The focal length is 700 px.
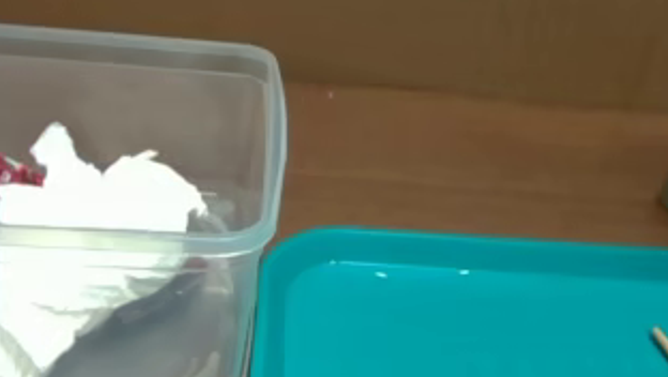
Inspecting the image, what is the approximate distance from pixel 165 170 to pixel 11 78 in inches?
3.86

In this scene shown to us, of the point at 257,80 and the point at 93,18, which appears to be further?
the point at 93,18

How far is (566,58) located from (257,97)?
35.5cm

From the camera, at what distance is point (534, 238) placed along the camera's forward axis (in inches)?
17.52

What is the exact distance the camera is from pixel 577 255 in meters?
0.408

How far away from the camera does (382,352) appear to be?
0.339 meters

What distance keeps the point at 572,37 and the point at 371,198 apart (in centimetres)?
26.7

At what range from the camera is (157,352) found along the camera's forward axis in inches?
12.15

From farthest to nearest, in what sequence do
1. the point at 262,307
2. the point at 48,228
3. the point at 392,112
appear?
the point at 392,112
the point at 262,307
the point at 48,228

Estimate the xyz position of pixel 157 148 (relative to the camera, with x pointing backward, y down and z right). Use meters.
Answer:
(-0.399, -0.023, -0.102)

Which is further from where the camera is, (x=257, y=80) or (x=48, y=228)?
(x=257, y=80)

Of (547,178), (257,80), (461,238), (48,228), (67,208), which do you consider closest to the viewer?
(48,228)

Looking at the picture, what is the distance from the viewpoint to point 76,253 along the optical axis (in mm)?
221

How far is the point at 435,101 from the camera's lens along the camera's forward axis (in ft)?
2.000

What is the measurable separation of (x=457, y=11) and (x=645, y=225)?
0.235 meters

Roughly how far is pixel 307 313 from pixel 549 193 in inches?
8.91

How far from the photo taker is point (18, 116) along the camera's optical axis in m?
0.385

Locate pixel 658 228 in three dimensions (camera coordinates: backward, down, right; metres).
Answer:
(-0.475, 0.027, 0.220)

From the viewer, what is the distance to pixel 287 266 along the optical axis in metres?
0.378

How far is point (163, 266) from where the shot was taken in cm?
22.5

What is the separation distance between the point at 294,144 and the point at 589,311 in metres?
0.239

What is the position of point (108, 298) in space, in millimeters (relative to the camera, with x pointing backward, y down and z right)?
(-300, 48, -98)

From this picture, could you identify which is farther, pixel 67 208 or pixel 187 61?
pixel 187 61
